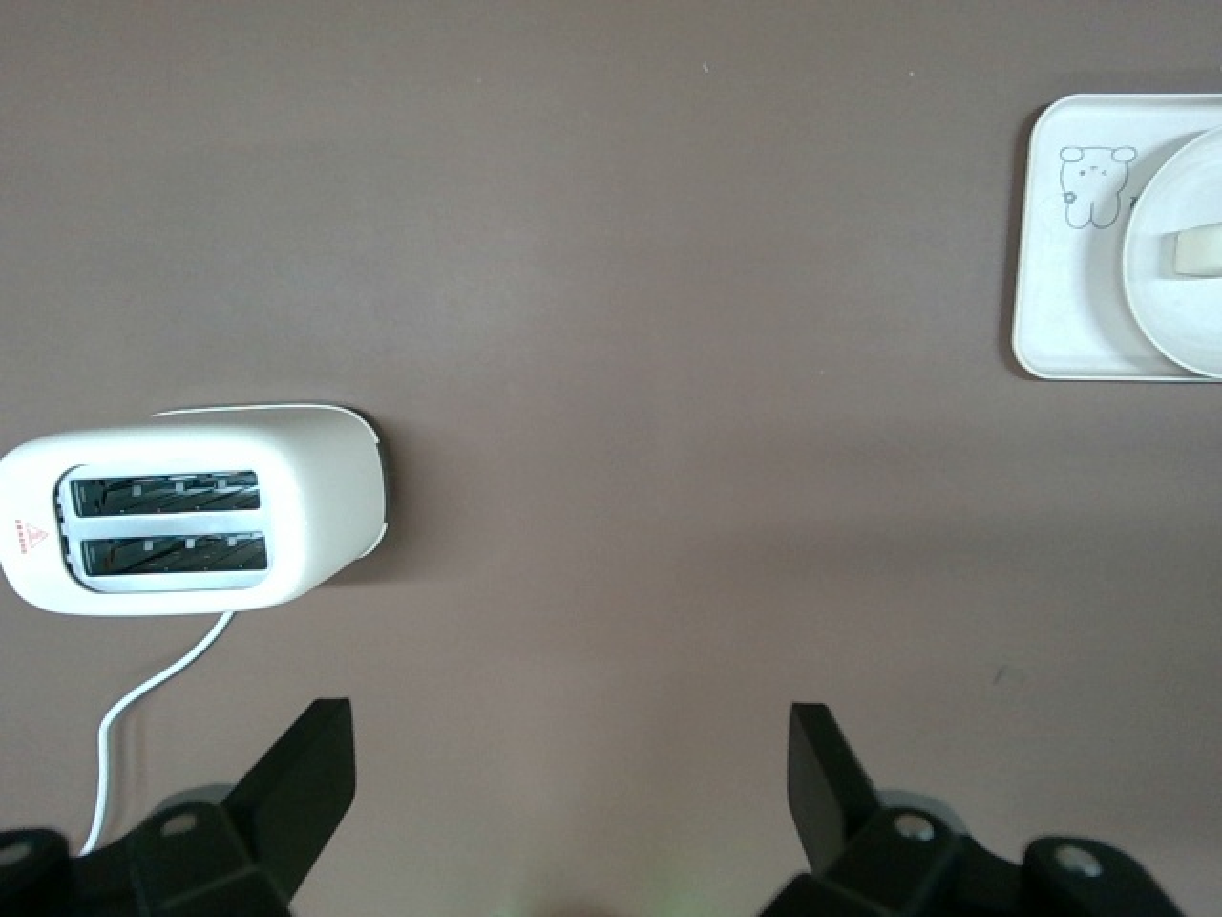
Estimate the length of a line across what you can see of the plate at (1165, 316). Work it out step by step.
Physical size ≈ 15.9 cm
Opposite edges: (1171, 157), (1171, 360)
Size in the image = 360 − 157 = 203 px
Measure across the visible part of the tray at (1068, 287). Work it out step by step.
Physical size ≈ 22.3 cm
Opposite edges: (1114, 378), (1118, 94)
Size in the image = √((1118 − 1114)² + (378 − 94)²) = 284 px
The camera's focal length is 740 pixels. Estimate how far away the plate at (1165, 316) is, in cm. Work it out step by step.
Depth = focal length × physical size / size in the image = 740 × 15.9 / 203 = 58.0 cm
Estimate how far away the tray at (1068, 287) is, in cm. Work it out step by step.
Depth = focal length × physical size / size in the image = 740 × 22.3 / 284 = 58.1 cm
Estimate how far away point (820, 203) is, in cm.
59.9
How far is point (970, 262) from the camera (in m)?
0.604
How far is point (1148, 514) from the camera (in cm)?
63.0
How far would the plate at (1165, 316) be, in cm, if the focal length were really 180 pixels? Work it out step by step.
Depth = focal length × physical size / size in the image = 180 × 15.9 / 203 = 14.1 cm
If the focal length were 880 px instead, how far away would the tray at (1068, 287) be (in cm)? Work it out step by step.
Depth = focal length × physical size / size in the image = 880 × 22.3 / 284 = 69.1 cm
